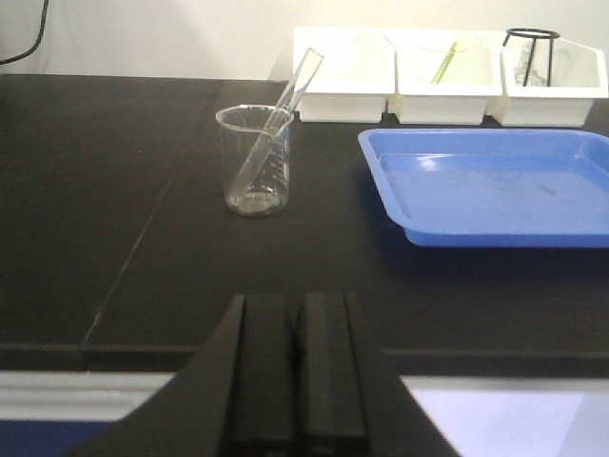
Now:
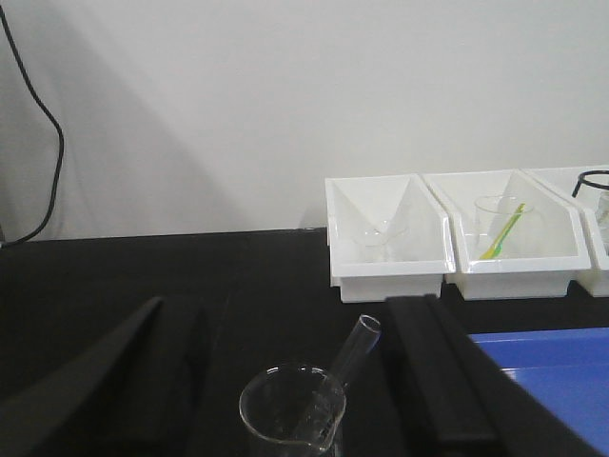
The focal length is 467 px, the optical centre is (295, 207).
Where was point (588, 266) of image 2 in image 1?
[500, 93]
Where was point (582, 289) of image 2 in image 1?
[495, 121]
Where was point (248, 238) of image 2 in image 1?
[223, 83]
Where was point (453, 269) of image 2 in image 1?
[393, 91]
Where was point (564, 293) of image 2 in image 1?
[480, 122]
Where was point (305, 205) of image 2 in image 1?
[276, 57]
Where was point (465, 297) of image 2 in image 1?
[401, 121]
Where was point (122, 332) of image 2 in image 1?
on the gripper
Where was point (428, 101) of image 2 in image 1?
out of view
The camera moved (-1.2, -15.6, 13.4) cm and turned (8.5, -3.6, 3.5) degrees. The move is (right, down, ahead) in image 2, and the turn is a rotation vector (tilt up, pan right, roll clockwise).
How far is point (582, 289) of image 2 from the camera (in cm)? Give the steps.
In image 1: (495, 121)
Lens distortion: small
Without the rotation = (495, 121) rotated by (-8.5, 3.6, -3.5) degrees = (523, 177)
Shift in y = 177 − 289 = -112 px
Pixels from centre = 177 − 207 = -30 px
Depth = (focal length × move down − pixels from centre × move ahead) ÷ shift = (467 × (-15.6) − (-30) × 13.4) ÷ (-112) = (-7285.2 − (-402)) ÷ (-112) = -6883.2 ÷ (-112) = 61.5 cm
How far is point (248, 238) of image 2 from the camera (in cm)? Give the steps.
In image 1: (223, 83)
Lens distortion: small
Without the rotation = (223, 83) rotated by (-8.5, 3.6, -3.5) degrees = (249, 159)
Shift in y = 159 − 238 = -79 px
Pixels from centre = 159 − 207 = -48 px
Depth = (focal length × move down − pixels from centre × move ahead) ÷ shift = (467 × (-15.6) − (-48) × 13.4) ÷ (-79) = (-7285.2 − (-643.2)) ÷ (-79) = -6642 ÷ (-79) = 84.1 cm
